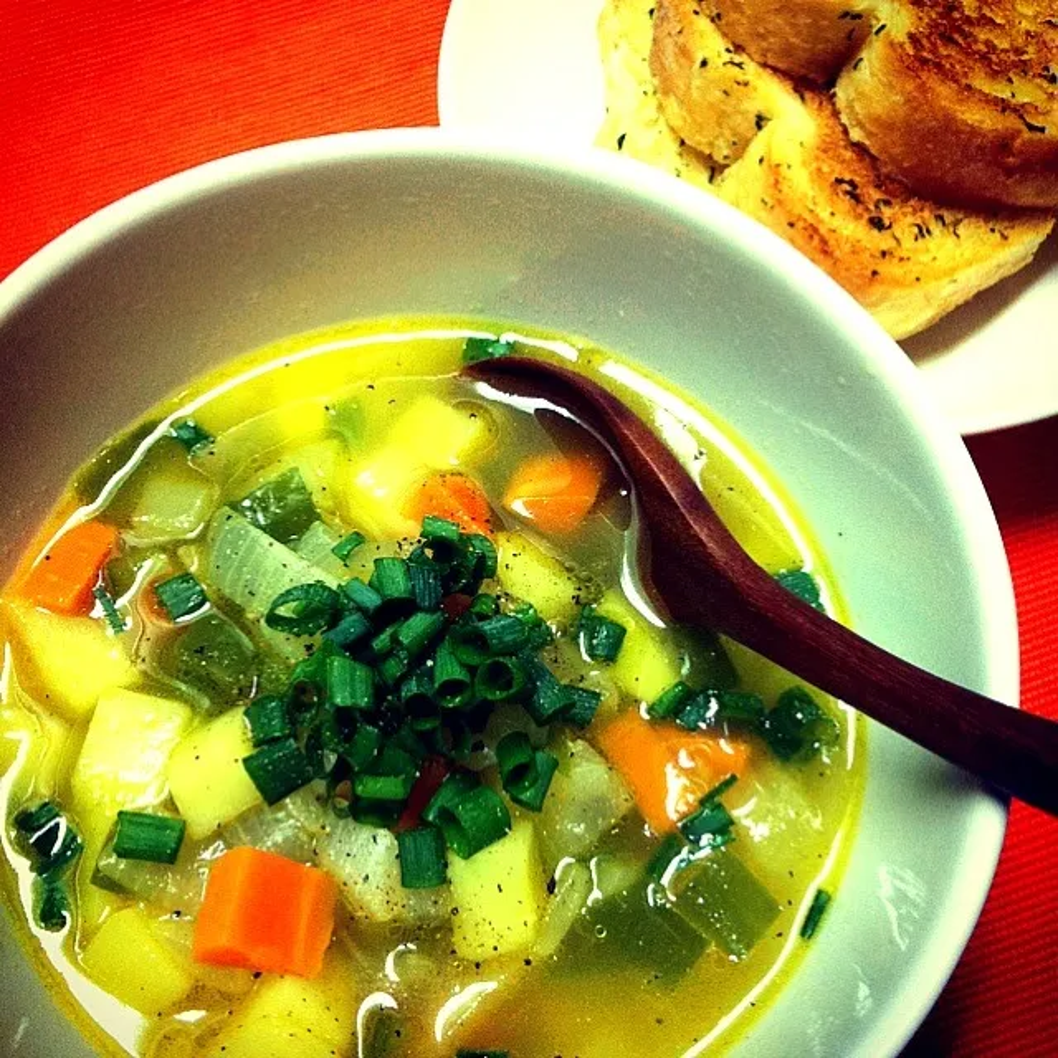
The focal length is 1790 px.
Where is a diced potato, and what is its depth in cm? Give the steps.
Position in the image: (124, 757)
Opposite edges: (86, 842), (157, 696)
Size in pixels = sqrt((157 - 86)^2 + (842 - 696)^2) = 162 px
Physical size ≈ 2.1 cm
Depth = focal length * physical size / size in pixels = 1790 * 2.1 / 162 = 23.2 cm
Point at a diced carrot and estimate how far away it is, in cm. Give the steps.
Position in the image: (668, 764)
Opposite edges: (595, 743), (743, 774)
Size in pixels = sqrt((743 - 595)^2 + (774 - 743)^2) = 151 px
Physical size ≈ 2.0 cm
Depth = focal length * physical size / size in pixels = 1790 * 2.0 / 151 = 23.7 cm
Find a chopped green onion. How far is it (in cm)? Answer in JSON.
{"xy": [468, 814], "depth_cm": 22.2}
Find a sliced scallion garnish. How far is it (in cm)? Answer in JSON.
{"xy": [147, 837], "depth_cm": 22.4}
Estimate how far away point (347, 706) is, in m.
0.218
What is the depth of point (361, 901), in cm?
22.6
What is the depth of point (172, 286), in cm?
22.8
